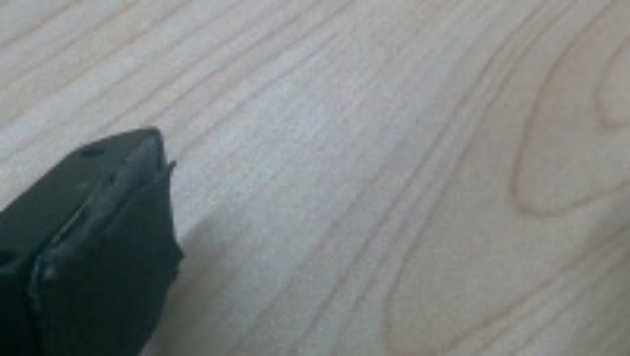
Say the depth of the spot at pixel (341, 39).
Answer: 12.0 cm
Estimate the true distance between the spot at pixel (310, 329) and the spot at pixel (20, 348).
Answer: 4.4 cm
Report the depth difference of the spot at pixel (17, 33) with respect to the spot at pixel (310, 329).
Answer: 2.7 cm
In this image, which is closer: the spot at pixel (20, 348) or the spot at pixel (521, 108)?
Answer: the spot at pixel (20, 348)
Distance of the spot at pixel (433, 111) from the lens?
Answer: 11.2 cm
